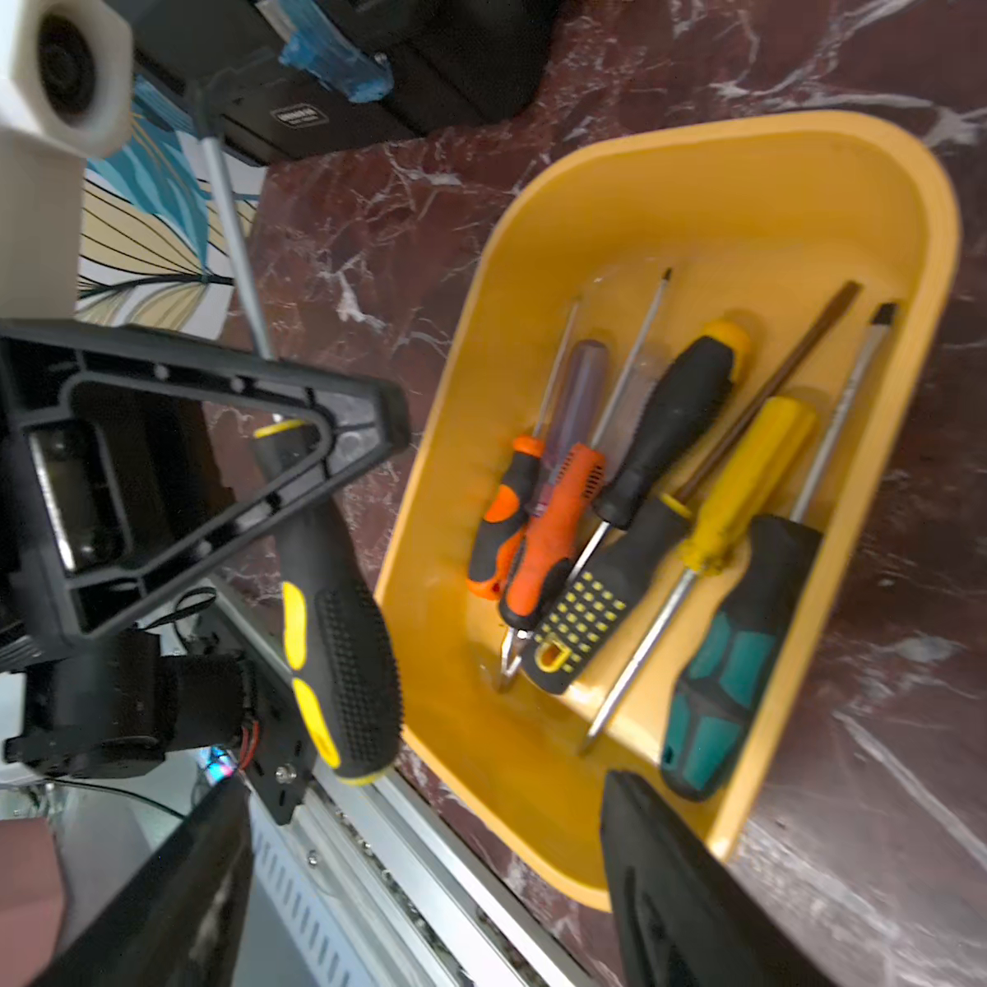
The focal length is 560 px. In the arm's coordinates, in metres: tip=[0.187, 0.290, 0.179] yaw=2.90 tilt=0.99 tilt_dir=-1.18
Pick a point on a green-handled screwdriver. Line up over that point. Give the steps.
Green-handled screwdriver: at (732, 674)
Spot straight below the gripper: (691, 729)
Gap right in the image ≈ 0.015 m
Gap up in the image ≈ 0.018 m
Image right, in the arm's axes = (cos(yaw), sin(yaw)) = (cos(2.90), sin(2.90)) = (-0.971, 0.239)
Image up, in the arm's axes = (-sin(yaw), cos(yaw)) = (-0.239, -0.971)
Move = gap right × image right + gap up × image up = 0.015 × (-0.971, 0.239) + 0.018 × (-0.239, -0.971) = (-0.019, -0.014) m
Target = tip + move = (0.187, 0.290) + (-0.019, -0.014) = (0.168, 0.276) m
Distance to move = √((-0.019)² + (-0.014)²) = 0.024 m
Lined up before moving (within 0.02 m)? 0.024 ≥ 0.02, so no
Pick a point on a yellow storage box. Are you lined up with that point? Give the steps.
Yellow storage box: at (937, 220)
Spot straight below the gripper: (691, 729)
Gap right in the image ≈ 0.087 m
Gap up in the image ≈ 0.126 m
Image right, in the arm's axes = (cos(yaw), sin(yaw)) = (cos(2.90), sin(2.90)) = (-0.971, 0.239)
Image up, in the arm's axes = (-sin(yaw), cos(yaw)) = (-0.239, -0.971)
Move = gap right × image right + gap up × image up = 0.087 × (-0.971, 0.239) + 0.126 × (-0.239, -0.971) = (-0.115, -0.102) m
Target = tip + move = (0.187, 0.290) + (-0.115, -0.102) = (0.072, 0.188) m
Distance to move = √((-0.115)² + (-0.102)²) = 0.154 m
Lined up (within 0.02 m)? 0.154 ≥ 0.02, so no
